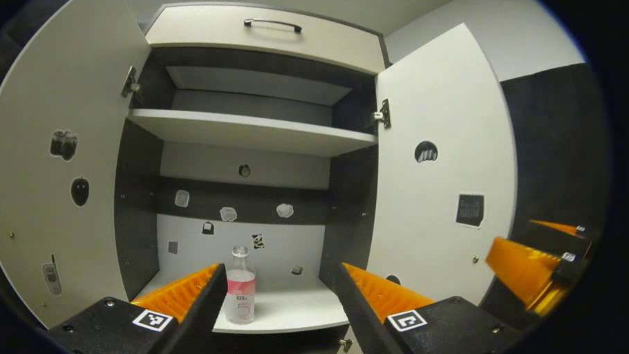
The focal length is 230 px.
Between the spot at pixel (249, 239) and the spot at pixel (123, 191), the object deeper in the scene is the spot at pixel (249, 239).
Measured in 3D, the distance from the spot at pixel (397, 233) to the spot at pixel (260, 97) is 52.2 cm.
The spot at pixel (273, 277) has a depth from the camera of 58.4 cm.
Judging by eye, the spot at pixel (417, 34) is 118.2 cm from the camera.
The range from the camera to the spot at pixel (413, 85) is 31.4 cm.
distance from the spot at pixel (417, 34) to the spot at pixel (249, 239) is roughly 179.5 cm
In the comparison between the spot at pixel (260, 97) and the spot at pixel (397, 233), the closer to the camera is the spot at pixel (397, 233).
From the spot at pixel (413, 85) to the spot at pixel (123, 191) it is 55.1 cm.
